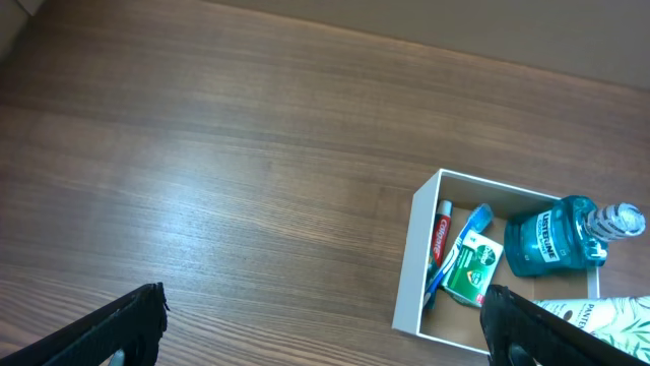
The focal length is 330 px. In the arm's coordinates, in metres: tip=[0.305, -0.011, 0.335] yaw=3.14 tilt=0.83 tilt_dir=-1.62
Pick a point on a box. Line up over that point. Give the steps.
Box: pixel (448, 325)
Going straight down, the gripper lands at: (311, 309)
Error right in the picture ≈ 0.177 m
Error up in the picture ≈ -0.019 m
Picture right, in the arm's axes = (cos(yaw), sin(yaw)) = (cos(3.14), sin(3.14)) = (-1.000, 0.002)
Picture up, in the arm's axes = (-sin(yaw), cos(yaw)) = (-0.002, -1.000)
Move = error right × picture right + error up × picture up = 0.177 × (-1.000, 0.002) + (-0.019) × (-0.002, -1.000) = (-0.177, 0.019) m
New position = tip + move = (0.305, -0.011) + (-0.177, 0.019) = (0.128, 0.008) m
Distance to move = √((-0.177)² + 0.019²) = 0.178 m
Lined up before moving (within 0.02 m)? 0.178 ≥ 0.02, so no
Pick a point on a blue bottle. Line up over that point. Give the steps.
Blue bottle: pixel (559, 239)
Going straight down, the gripper lands at: (311, 309)
Error right in the picture ≈ 0.269 m
Error up in the picture ≈ 0.072 m
Picture right, in the arm's axes = (cos(yaw), sin(yaw)) = (cos(3.14), sin(3.14)) = (-1.000, 0.002)
Picture up, in the arm's axes = (-sin(yaw), cos(yaw)) = (-0.002, -1.000)
Move = error right × picture right + error up × picture up = 0.269 × (-1.000, 0.002) + 0.072 × (-0.002, -1.000) = (-0.269, -0.071) m
New position = tip + move = (0.305, -0.011) + (-0.269, -0.071) = (0.036, -0.082) m
Distance to move = √((-0.269)² + (-0.071)²) = 0.278 m
Lined up before moving (within 0.02 m)? 0.278 ≥ 0.02, so no
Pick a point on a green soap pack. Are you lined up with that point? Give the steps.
Green soap pack: pixel (465, 281)
Going straight down, the gripper lands at: (311, 309)
Error right in the picture ≈ 0.193 m
Error up in the picture ≈ 0.035 m
Picture right, in the arm's axes = (cos(yaw), sin(yaw)) = (cos(3.14), sin(3.14)) = (-1.000, 0.002)
Picture up, in the arm's axes = (-sin(yaw), cos(yaw)) = (-0.002, -1.000)
Move = error right × picture right + error up × picture up = 0.193 × (-1.000, 0.002) + 0.035 × (-0.002, -1.000) = (-0.193, -0.035) m
New position = tip + move = (0.305, -0.011) + (-0.193, -0.035) = (0.112, -0.046) m
Distance to move = √((-0.193)² + (-0.035)²) = 0.196 m
Lined up (within 0.02 m)? 0.196 ≥ 0.02, so no
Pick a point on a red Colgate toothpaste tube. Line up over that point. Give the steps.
Red Colgate toothpaste tube: pixel (443, 214)
Going straight down, the gripper lands at: (311, 309)
Error right in the picture ≈ 0.178 m
Error up in the picture ≈ 0.124 m
Picture right, in the arm's axes = (cos(yaw), sin(yaw)) = (cos(3.14), sin(3.14)) = (-1.000, 0.002)
Picture up, in the arm's axes = (-sin(yaw), cos(yaw)) = (-0.002, -1.000)
Move = error right × picture right + error up × picture up = 0.178 × (-1.000, 0.002) + 0.124 × (-0.002, -1.000) = (-0.178, -0.124) m
New position = tip + move = (0.305, -0.011) + (-0.178, -0.124) = (0.127, -0.135) m
Distance to move = √((-0.178)² + (-0.124)²) = 0.217 m
Lined up before moving (within 0.02 m)? 0.217 ≥ 0.02, so no
